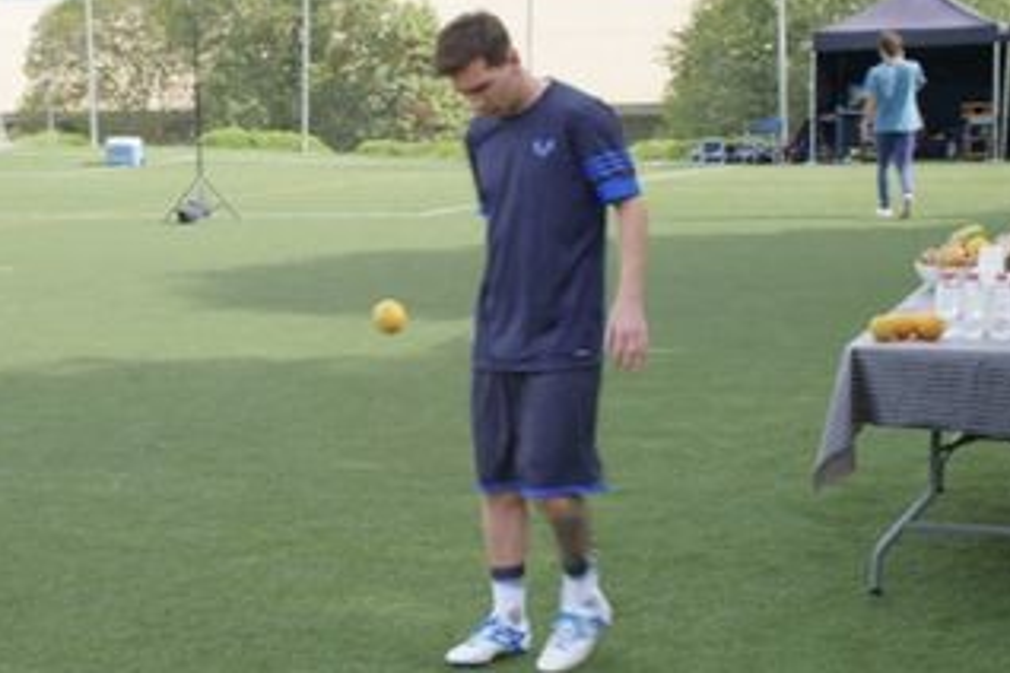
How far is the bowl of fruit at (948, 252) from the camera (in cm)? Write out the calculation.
Edges: (920, 276), (989, 232)
Real span ~ 25.9 cm
Span in the image = sqrt((989 - 920)**2 + (276 - 232)**2) = 82 px
Focal length ~ 1850 px
Distance = focal length * real span / span in the image = 1850 * 25.9 / 82 = 584.3 cm
